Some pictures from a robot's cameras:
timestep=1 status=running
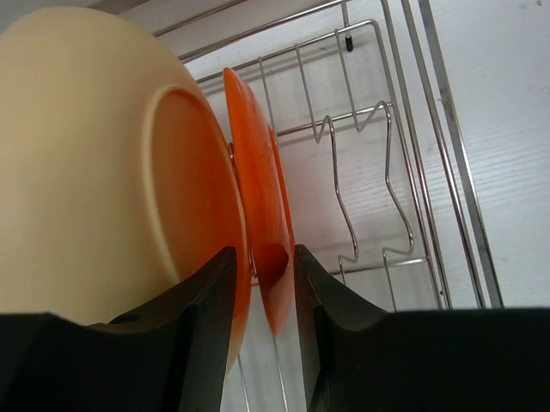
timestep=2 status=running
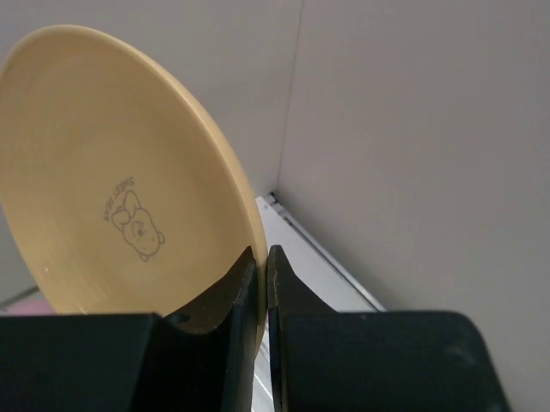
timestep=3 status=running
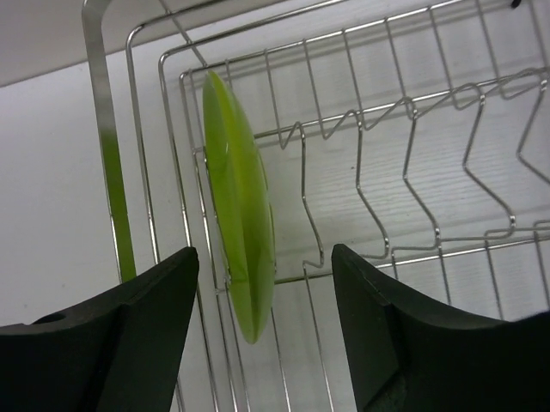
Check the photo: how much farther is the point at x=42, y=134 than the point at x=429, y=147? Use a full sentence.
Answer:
The offset in depth of the point at x=42, y=134 relative to the point at x=429, y=147 is 6.1 cm.
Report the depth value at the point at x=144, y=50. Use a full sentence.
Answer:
Seen from the camera, the point at x=144, y=50 lies at a depth of 30.8 cm.
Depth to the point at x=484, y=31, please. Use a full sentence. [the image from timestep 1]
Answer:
From the lens, the point at x=484, y=31 is about 23.9 cm away.
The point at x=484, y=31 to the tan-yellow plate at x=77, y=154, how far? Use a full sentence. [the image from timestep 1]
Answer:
Measured point to point, the point at x=484, y=31 and the tan-yellow plate at x=77, y=154 are 27.2 cm apart.
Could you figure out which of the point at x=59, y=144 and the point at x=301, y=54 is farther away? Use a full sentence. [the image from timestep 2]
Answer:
Of the point at x=59, y=144 and the point at x=301, y=54, the one sitting further away is the point at x=301, y=54.
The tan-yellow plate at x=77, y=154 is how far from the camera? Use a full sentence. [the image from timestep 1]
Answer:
The distance between the lens and the tan-yellow plate at x=77, y=154 is 11.1 cm.
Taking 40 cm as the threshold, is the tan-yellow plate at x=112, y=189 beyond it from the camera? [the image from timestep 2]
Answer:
No
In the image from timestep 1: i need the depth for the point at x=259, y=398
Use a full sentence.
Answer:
The distance between the camera and the point at x=259, y=398 comes out to 27.8 cm.
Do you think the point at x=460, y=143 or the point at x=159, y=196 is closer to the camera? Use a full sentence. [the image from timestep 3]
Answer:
In the depth comparison of the point at x=460, y=143 and the point at x=159, y=196, the closer one is the point at x=460, y=143.
